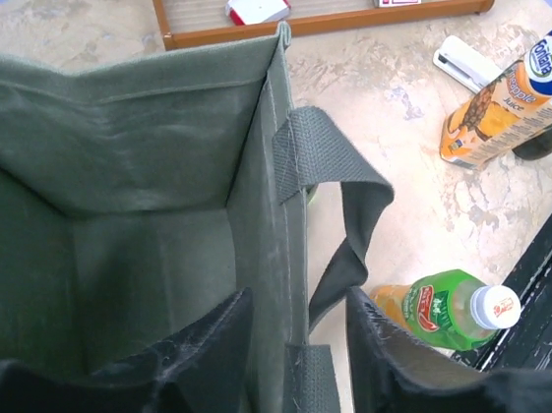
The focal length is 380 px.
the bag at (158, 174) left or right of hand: Left.
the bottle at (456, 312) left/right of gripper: Right.
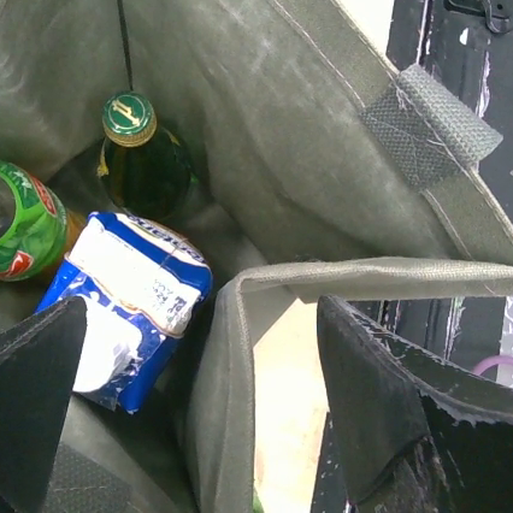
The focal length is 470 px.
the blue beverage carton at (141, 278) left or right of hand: Left.
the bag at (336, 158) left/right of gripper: Right.
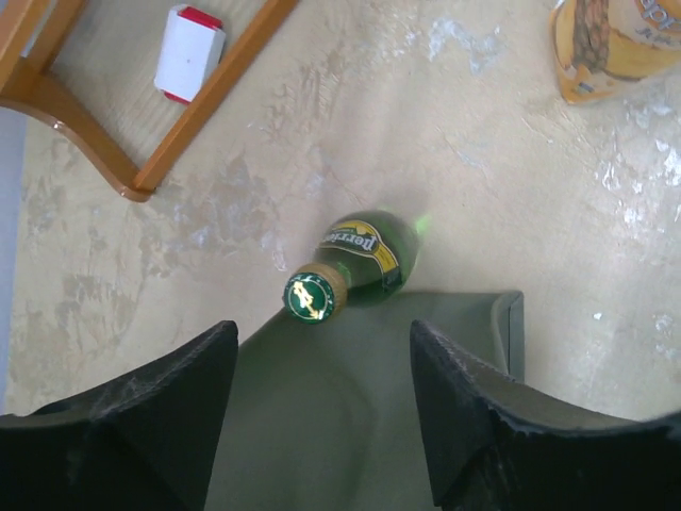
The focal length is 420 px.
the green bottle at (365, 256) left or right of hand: Right.
